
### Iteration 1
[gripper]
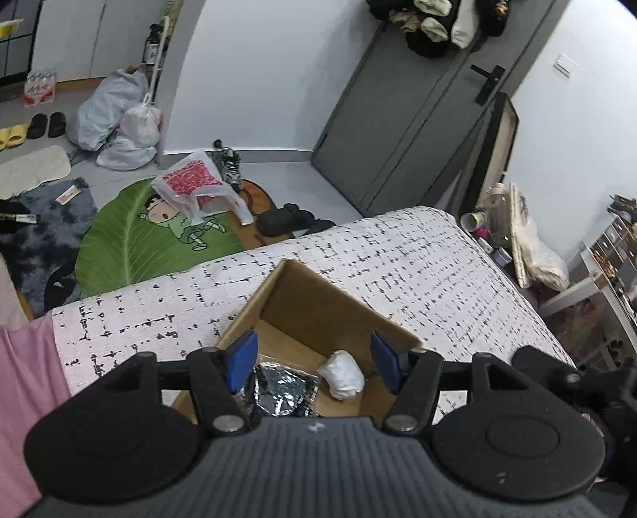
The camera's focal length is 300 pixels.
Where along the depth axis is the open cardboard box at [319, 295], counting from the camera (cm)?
around 27.7 cm


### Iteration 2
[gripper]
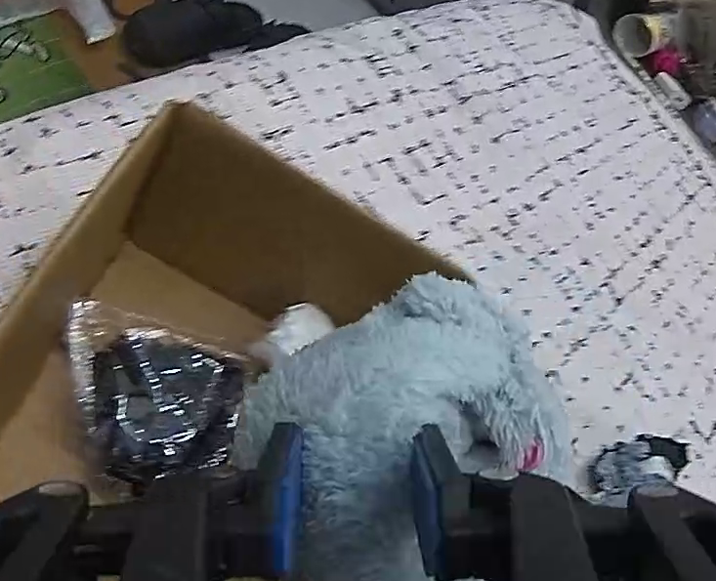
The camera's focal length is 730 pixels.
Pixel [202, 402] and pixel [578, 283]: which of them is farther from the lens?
pixel [578, 283]

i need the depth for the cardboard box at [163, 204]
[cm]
around 32.7 cm

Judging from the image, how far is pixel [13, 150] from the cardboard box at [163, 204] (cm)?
around 9.0 cm

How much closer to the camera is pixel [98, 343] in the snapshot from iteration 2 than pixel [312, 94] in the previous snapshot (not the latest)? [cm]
106.0 cm

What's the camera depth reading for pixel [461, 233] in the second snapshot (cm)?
around 48.2 cm

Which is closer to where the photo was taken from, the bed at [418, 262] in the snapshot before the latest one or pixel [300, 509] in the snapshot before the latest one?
pixel [300, 509] in the snapshot before the latest one

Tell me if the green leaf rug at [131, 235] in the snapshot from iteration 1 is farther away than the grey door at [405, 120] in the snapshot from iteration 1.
no

